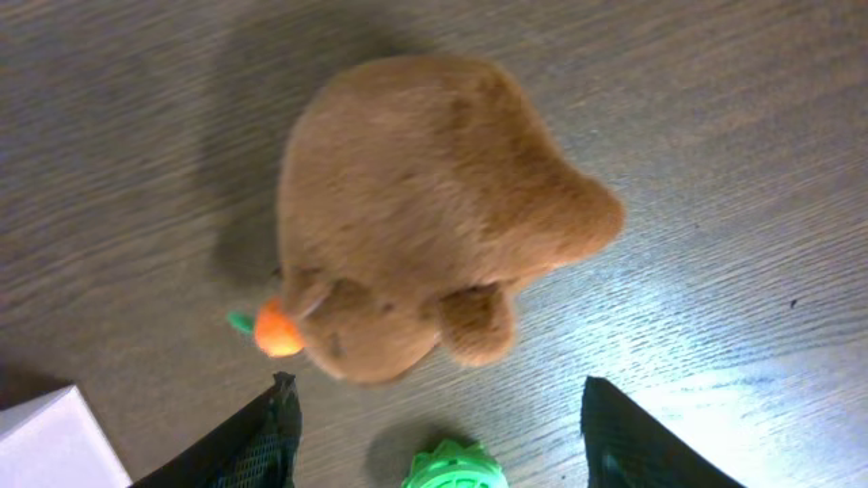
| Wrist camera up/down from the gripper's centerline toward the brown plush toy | Up. |
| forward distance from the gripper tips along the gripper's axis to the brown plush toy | 4 cm. |
